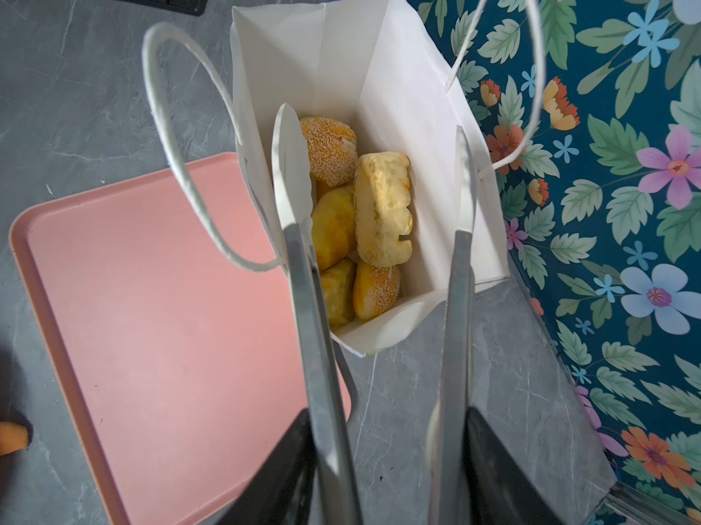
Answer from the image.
Input: Roughly how far is the glossy golden fake bread near (x=334, y=229) from the point at (x=459, y=414) in the actual scene? Roughly is fine.
Output: 259 mm
Input: Give me the depth of the glossy golden fake bread near (x=334, y=229). Roughly is fine.
Output: 319 mm
Input: depth from camera for the point at (x=37, y=89)
Roughly is fine.
Output: 409 mm
